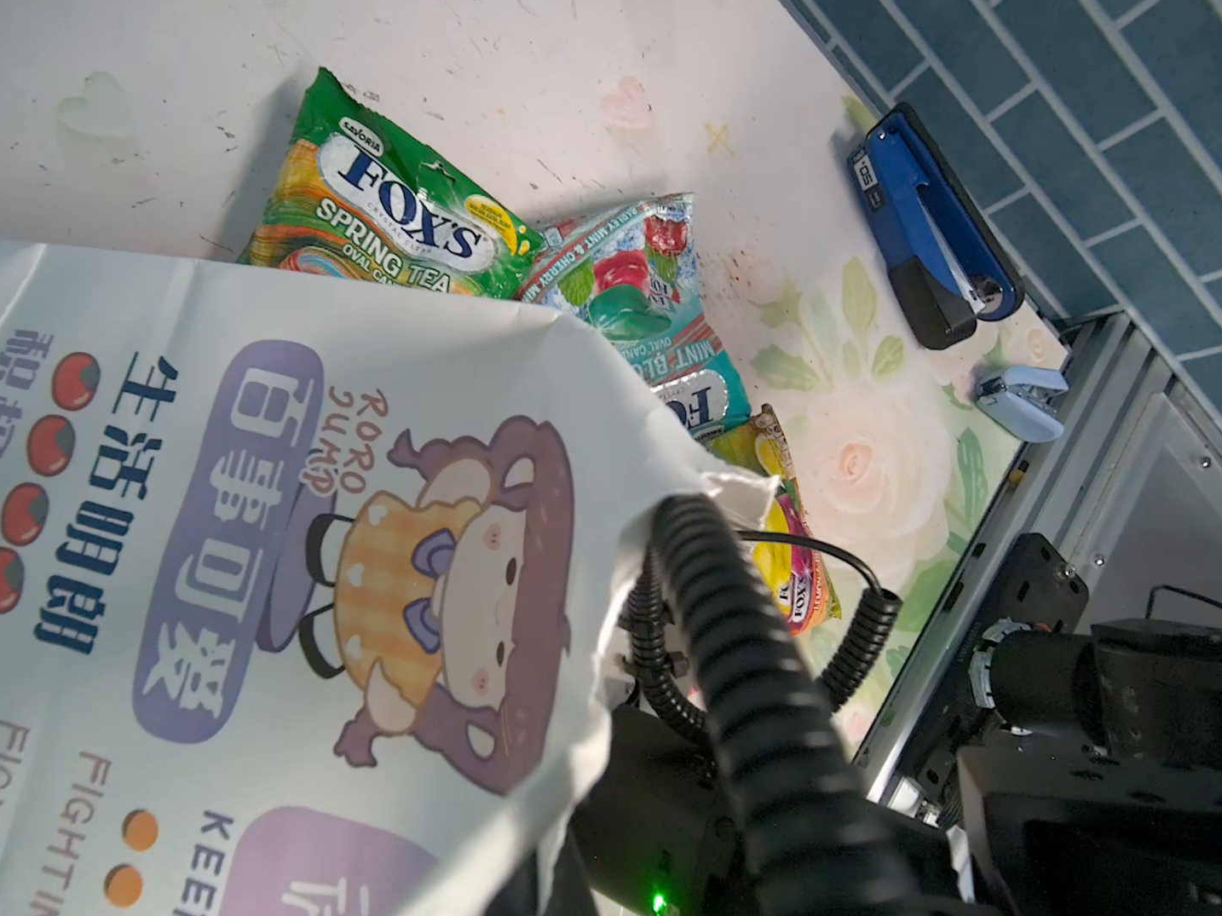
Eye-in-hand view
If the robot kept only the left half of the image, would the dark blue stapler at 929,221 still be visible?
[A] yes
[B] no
B

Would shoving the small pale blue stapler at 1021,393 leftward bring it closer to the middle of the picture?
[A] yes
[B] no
A

